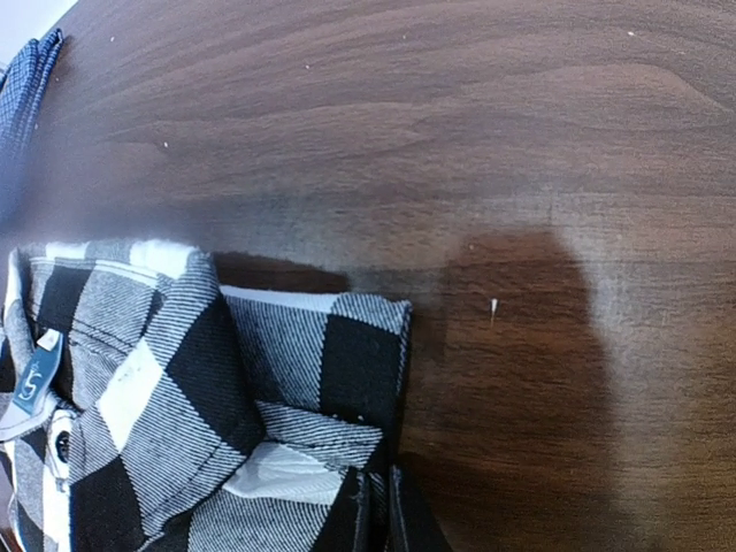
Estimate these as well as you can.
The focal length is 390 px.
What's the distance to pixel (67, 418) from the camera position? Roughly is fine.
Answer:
About 10 centimetres.
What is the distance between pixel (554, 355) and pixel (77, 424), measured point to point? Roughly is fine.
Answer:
About 15 centimetres.
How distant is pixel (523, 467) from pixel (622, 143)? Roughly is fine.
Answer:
About 9 centimetres.
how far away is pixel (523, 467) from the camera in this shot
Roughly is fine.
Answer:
About 9 centimetres.
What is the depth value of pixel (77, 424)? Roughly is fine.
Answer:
About 10 centimetres.
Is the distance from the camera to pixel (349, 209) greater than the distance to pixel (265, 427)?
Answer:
Yes.
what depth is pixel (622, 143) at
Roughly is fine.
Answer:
About 8 centimetres.
